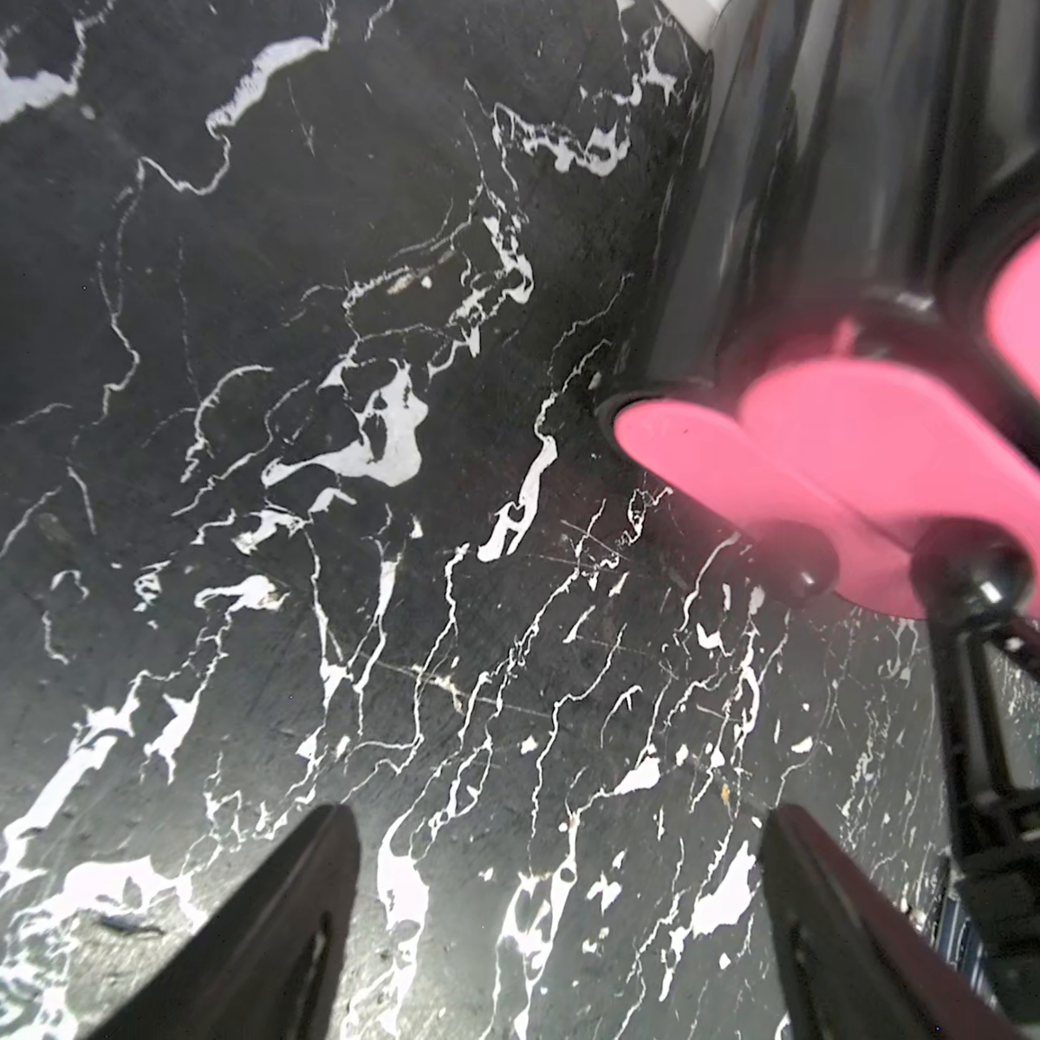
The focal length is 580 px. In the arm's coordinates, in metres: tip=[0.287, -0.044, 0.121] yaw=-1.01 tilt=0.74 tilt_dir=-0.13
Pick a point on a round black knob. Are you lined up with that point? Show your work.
Round black knob: pixel (971, 565)
Spot straight below the gripper: (392, 698)
Error right in the picture ≈ 0.153 m
Error up in the picture ≈ 0.041 m
Picture right, in the arm's axes = (cos(yaw), sin(yaw)) = (cos(-1.01), sin(-1.01)) = (0.532, -0.847)
Picture up, in the arm's axes = (-sin(yaw), cos(yaw)) = (0.847, 0.532)
Move = error right · picture right + error up · picture up = 0.153 · (0.532, -0.847) + 0.041 · (0.847, 0.532) = (0.116, -0.108) m
Target = tip + move = (0.287, -0.044) + (0.116, -0.108) = (0.403, -0.152) m
Distance to move = √(0.116² + (-0.108)²) = 0.158 m
Lined up (within 0.02 m)? 0.158 ≥ 0.02, so no
